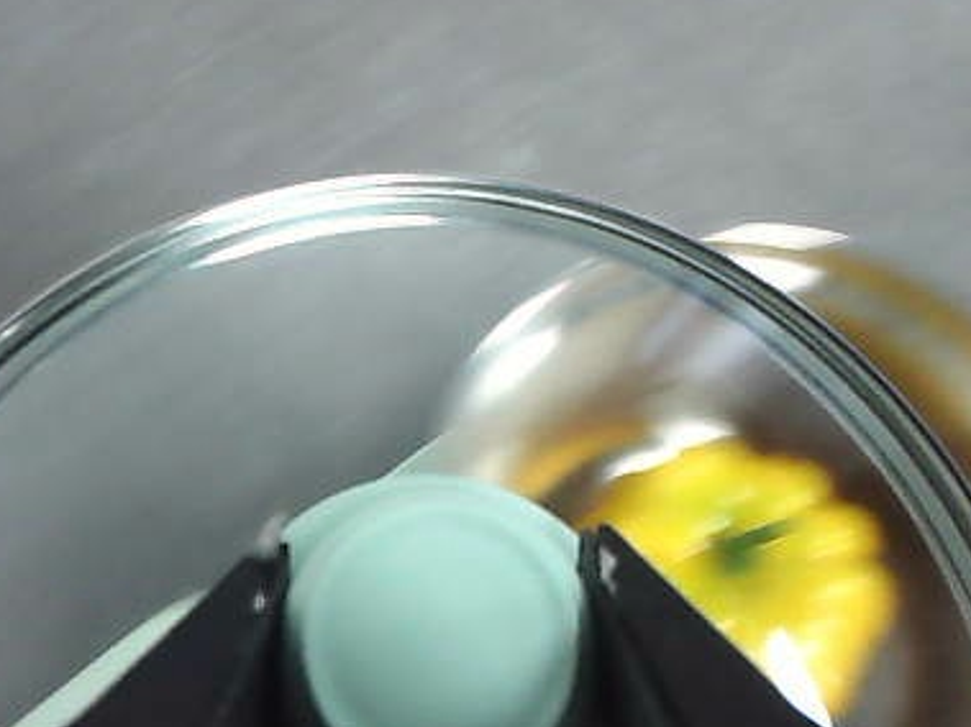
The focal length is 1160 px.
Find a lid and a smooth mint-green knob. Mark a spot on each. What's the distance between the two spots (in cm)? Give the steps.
Lid: pixel (283, 349), depth ≈ 44.4 cm
Smooth mint-green knob: pixel (436, 592), depth ≈ 10.6 cm
Difference across the image ≈ 5.9 cm
Depth difference = 44.4 − 10.6 = 33.8 cm
Distance = √(difference across the image² + depth difference²) = √(5.9² + 33.8²) = 34.3 cm
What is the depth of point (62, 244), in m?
0.47
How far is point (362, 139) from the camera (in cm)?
50.0
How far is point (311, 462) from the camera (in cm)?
41.9
